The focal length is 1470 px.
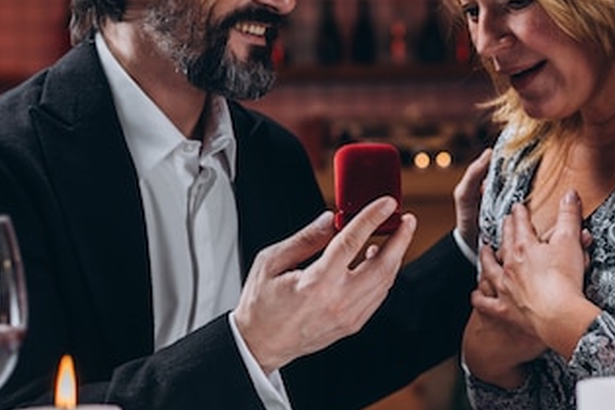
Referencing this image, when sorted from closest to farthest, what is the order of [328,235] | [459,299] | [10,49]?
[328,235]
[459,299]
[10,49]

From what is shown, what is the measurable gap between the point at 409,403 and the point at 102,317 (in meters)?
2.22

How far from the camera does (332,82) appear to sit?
18.8 feet

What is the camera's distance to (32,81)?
1.90 meters

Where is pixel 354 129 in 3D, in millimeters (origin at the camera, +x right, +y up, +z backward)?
(160, 257, -5020)

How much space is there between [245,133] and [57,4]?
351 cm

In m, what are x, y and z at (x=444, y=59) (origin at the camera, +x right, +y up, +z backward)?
(0.53, 0.57, -5.72)

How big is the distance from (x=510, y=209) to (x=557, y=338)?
0.36m

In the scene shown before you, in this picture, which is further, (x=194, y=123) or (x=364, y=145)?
(x=194, y=123)

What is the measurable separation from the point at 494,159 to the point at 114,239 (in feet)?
1.70

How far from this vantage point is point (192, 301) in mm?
1889

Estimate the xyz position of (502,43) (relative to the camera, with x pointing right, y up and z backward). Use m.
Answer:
(0.22, 0.18, -1.67)

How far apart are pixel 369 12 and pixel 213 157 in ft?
12.2

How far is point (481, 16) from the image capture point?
5.57 feet

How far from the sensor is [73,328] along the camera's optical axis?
177 cm

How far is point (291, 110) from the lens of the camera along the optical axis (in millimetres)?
5655

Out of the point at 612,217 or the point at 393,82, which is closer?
the point at 612,217

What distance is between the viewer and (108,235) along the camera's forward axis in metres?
1.77

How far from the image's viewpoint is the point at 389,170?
1520 millimetres

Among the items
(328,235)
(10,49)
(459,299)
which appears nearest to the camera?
(328,235)

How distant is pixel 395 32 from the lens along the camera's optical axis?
223 inches

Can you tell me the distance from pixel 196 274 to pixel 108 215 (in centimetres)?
18

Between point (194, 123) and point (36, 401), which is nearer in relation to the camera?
point (36, 401)
